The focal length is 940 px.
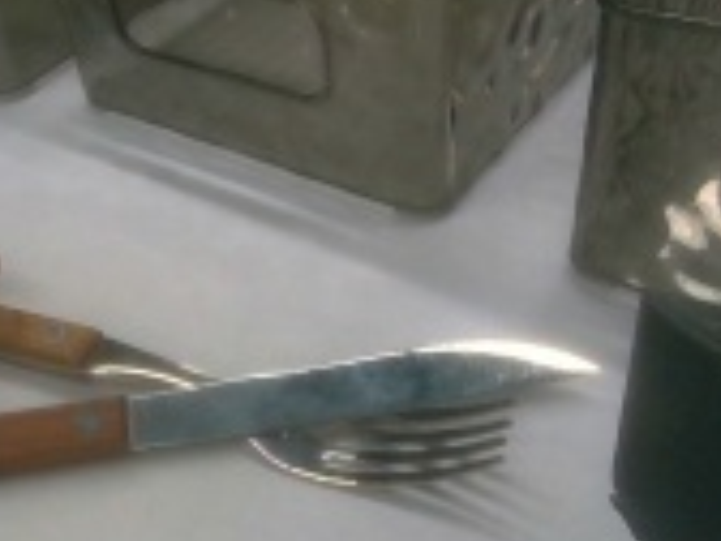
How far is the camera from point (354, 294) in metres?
0.256

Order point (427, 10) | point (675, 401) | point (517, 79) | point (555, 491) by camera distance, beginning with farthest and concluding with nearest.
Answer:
point (517, 79), point (427, 10), point (555, 491), point (675, 401)

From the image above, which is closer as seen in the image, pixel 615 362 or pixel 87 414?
pixel 87 414

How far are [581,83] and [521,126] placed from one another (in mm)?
38

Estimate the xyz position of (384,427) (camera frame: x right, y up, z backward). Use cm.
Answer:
(0.5, -3.6, -21.8)

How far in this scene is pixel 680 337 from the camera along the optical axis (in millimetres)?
82

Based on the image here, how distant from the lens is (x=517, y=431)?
8.68 inches

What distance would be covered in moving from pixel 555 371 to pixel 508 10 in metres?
0.098

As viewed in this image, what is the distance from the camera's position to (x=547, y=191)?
28.5 centimetres

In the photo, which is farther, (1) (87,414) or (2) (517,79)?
(2) (517,79)

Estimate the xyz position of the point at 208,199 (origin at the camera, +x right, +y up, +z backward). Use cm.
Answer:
(-4.8, 2.2, -29.0)

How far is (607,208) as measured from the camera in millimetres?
236

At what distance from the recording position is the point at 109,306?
0.256 meters

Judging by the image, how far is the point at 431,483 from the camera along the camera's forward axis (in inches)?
8.26

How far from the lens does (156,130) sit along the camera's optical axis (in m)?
0.321

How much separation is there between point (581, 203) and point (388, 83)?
5.8cm

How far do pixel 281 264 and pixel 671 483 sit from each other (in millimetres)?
189

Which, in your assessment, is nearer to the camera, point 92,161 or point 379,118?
point 379,118

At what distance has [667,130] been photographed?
0.215 m

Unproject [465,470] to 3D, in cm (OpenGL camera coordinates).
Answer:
(2.2, -4.4, -21.2)

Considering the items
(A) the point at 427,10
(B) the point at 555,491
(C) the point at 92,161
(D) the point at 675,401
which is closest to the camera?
(D) the point at 675,401

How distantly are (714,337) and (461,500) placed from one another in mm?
135

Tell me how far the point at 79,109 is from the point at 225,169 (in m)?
0.073
